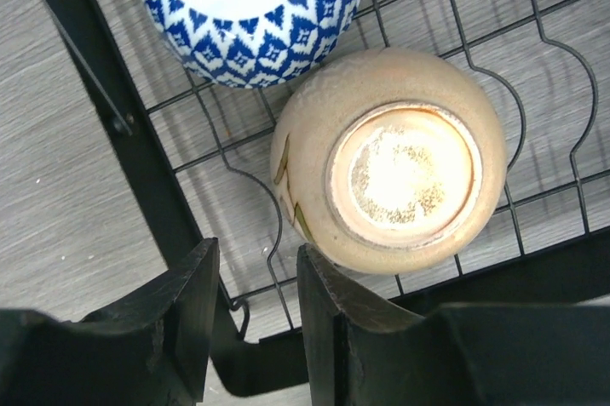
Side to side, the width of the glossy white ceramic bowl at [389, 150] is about 9.7 centimeters.
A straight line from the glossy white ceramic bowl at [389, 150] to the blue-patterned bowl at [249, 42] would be 7.6 centimeters long.
